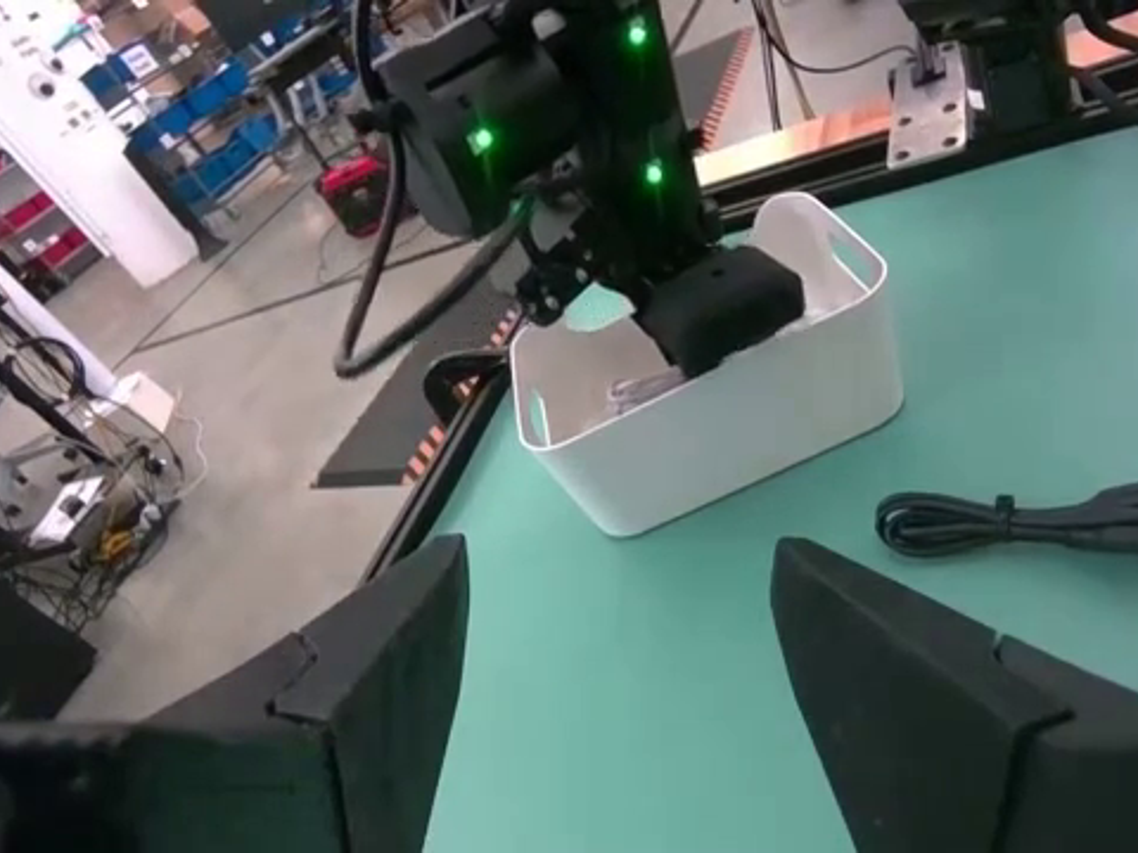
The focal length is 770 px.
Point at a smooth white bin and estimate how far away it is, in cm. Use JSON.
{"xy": [802, 392], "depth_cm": 36.9}
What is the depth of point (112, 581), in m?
2.68
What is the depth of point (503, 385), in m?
0.59
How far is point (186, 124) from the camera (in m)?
5.11
